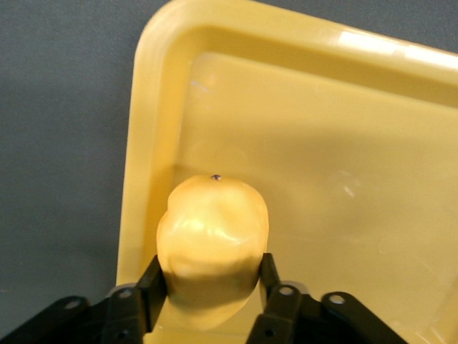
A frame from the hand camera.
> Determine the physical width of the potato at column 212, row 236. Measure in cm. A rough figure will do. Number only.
5
